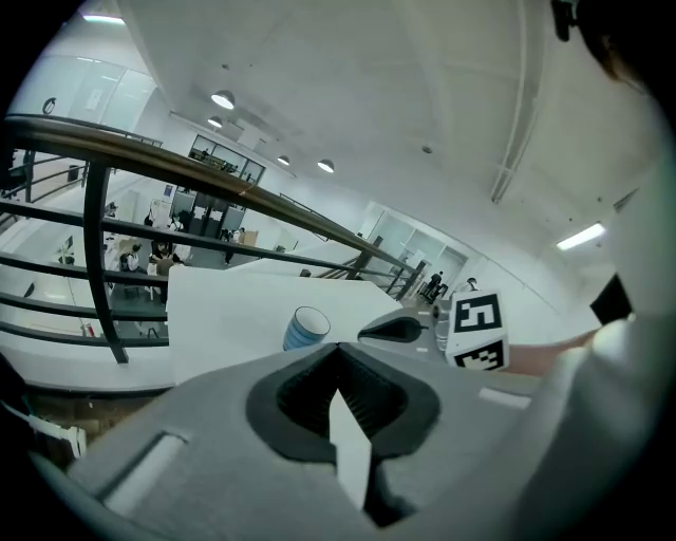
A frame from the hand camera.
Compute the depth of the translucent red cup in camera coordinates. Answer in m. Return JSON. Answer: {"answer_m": null}
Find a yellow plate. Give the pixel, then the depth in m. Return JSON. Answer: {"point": null, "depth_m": null}
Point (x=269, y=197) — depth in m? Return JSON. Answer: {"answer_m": 0.51}
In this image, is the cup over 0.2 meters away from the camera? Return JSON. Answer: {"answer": true}
